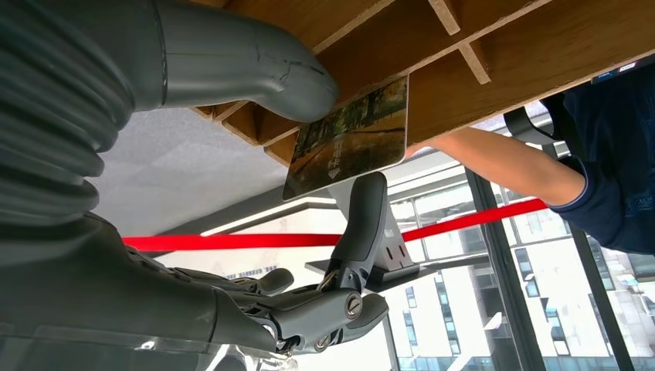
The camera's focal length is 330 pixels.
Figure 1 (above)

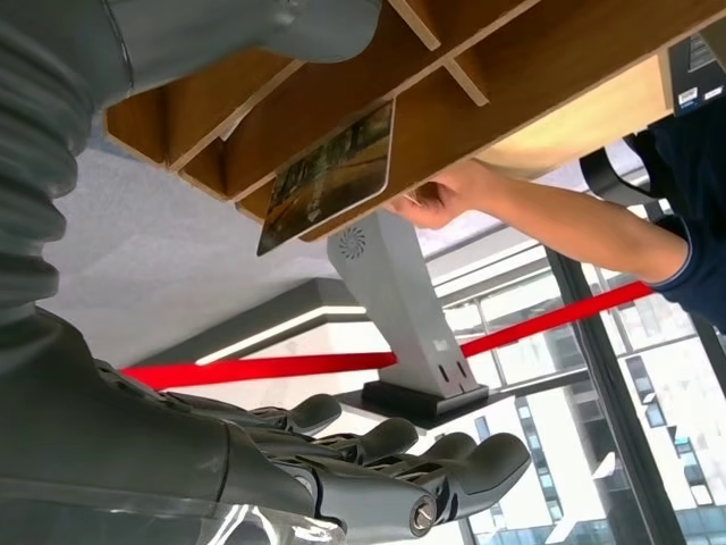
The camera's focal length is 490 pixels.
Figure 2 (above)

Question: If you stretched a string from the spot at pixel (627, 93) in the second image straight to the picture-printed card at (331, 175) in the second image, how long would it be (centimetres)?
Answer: 41.2 cm.

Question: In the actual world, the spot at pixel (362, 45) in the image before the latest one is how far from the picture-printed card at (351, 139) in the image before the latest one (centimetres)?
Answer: 4.1 cm.

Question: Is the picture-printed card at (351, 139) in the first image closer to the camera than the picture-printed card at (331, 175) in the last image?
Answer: Yes.

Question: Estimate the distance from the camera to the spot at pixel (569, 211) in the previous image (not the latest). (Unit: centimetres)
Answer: 56.8 cm.

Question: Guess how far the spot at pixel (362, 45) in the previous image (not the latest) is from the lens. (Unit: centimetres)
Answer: 13.1 cm.

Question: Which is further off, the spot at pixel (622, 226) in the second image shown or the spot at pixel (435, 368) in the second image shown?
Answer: The spot at pixel (435, 368) in the second image shown.

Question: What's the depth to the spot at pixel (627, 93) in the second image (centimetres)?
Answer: 44.4 cm.

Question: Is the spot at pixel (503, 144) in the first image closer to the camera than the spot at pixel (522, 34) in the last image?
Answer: No.

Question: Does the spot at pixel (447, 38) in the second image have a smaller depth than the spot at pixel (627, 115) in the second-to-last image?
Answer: Yes.

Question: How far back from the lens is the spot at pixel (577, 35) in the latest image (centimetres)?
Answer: 14.1 cm.

